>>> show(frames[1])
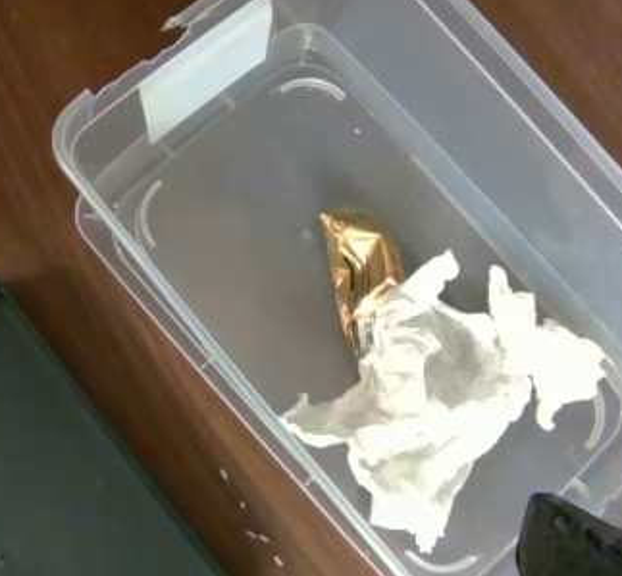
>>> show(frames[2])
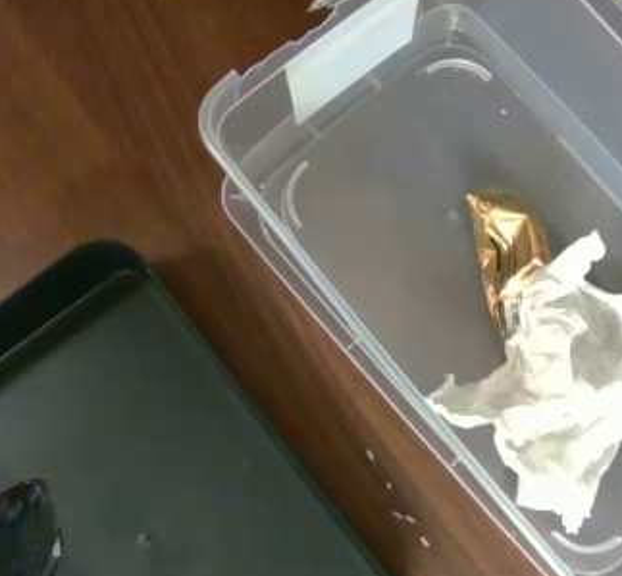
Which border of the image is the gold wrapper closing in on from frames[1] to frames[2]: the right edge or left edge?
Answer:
right edge
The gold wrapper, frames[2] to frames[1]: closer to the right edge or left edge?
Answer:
left edge
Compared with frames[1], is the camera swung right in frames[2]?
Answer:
no
